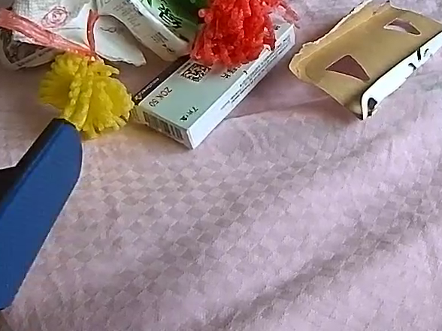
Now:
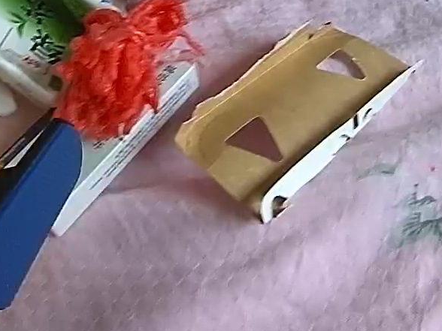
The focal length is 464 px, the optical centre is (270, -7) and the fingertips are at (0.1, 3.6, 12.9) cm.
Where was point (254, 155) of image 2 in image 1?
[348, 76]
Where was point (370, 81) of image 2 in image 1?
[424, 35]
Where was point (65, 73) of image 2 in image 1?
[204, 18]
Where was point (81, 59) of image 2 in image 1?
[220, 4]
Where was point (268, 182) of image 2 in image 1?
[362, 91]
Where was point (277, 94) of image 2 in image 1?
[357, 42]
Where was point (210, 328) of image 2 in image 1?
[326, 202]
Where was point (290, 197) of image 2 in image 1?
[379, 102]
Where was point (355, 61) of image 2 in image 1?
[411, 24]
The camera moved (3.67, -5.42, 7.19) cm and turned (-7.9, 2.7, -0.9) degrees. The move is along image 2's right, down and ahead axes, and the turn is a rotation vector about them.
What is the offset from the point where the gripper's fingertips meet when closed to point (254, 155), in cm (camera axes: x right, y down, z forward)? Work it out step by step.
Match in image 1: (348, 76)
Lens distortion: small
With the camera's turn undone = (348, 76) rotated by (7.9, -2.7, 0.9) degrees = (324, 12)
Disparity in y = 12 − 155 = -143 px
Pixels from centre = 12 − (-7) = 19 px
Depth = (focal length × move down − pixels from centre × move ahead) / disparity = (464 × (-5.42) − 19 × 7.19) / (-143) = (-2514.88 − 136.61) / (-143) = -2651.49 / (-143) = 18.5 cm
Right of the camera ≈ -0.7 cm
Down from the camera ≈ 6.8 cm
Offset = (right, down, depth) − fingertips = (-0.7, 6.8, 18.5) − (0.1, 3.6, 12.9) = (-0.8, 3.2, 5.6) cm
Between the fingers? no
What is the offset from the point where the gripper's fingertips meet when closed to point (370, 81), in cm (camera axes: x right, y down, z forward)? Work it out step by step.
Match in image 1: (424, 35)
Lens distortion: small
With the camera's turn undone = (424, 35) rotated by (7.9, -2.7, 0.9) degrees = (399, -27)
Disparity in y = -27 − 81 = -108 px
Pixels from centre = -27 − (-7) = -20 px
Depth = (focal length × move down − pixels from centre × move ahead) / disparity = (464 × (-5.42) − (-20) × 7.19) / (-108) = (-2514.88 − (-143.8)) / (-108) = -2371.08 / (-108) = 22.0 cm
Right of the camera ≈ 4.8 cm
Down from the camera ≈ 4.3 cm
Offset = (right, down, depth) − fingertips = (4.8, 4.3, 22.0) − (0.1, 3.6, 12.9) = (4.7, 0.7, 9.1) cm
Between the fingers? no
